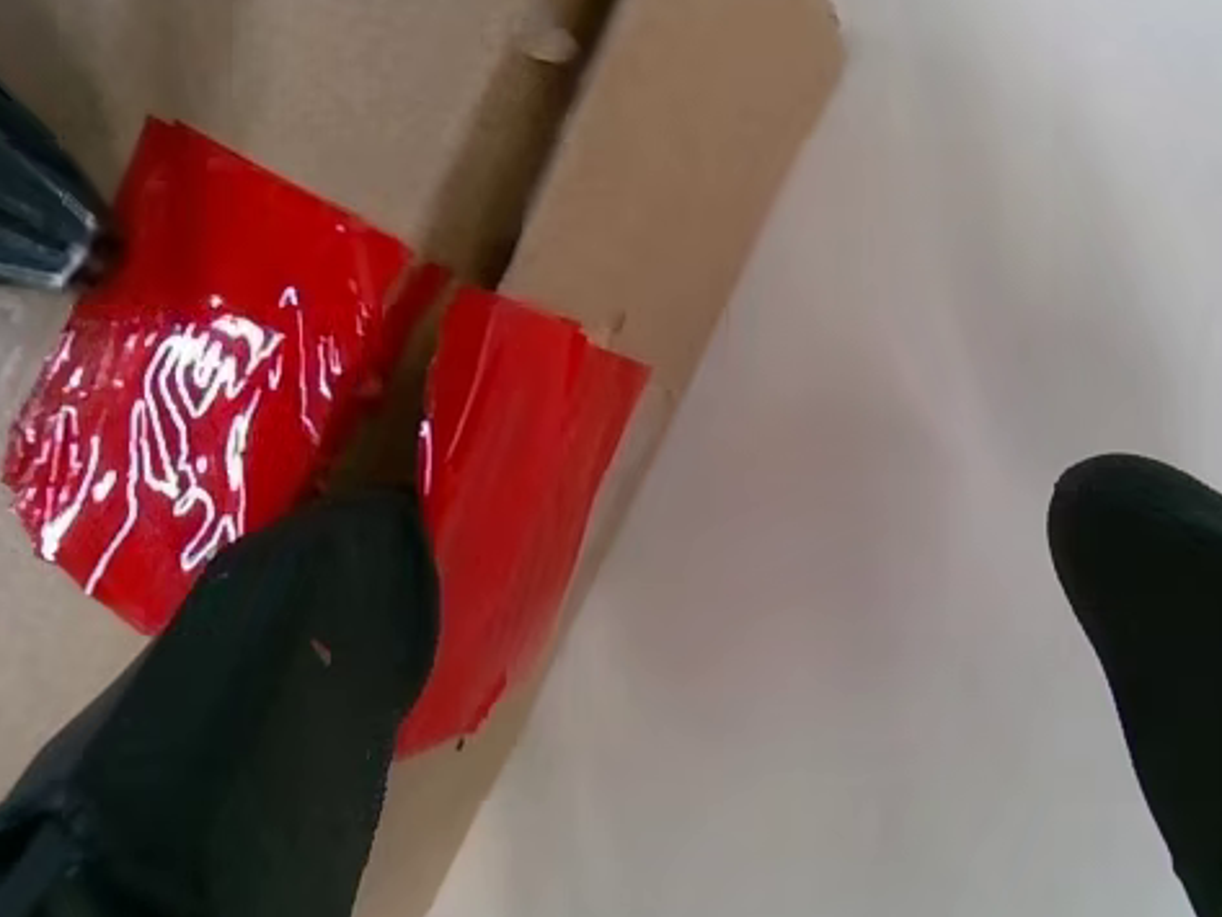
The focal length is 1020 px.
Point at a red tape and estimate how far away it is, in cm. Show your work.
Position in the image: (195, 365)
Endpoints: (74, 580), (299, 188)
Span in the image = sqrt((299 - 74)^2 + (580 - 188)^2) = 452 px
Actual span: about 4.4 cm
Distance = focal length * actual span / span in the image = 1020 * 4.4 / 452 = 9.9 cm
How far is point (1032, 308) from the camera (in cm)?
14.1
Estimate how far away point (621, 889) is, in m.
0.157
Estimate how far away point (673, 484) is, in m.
0.161
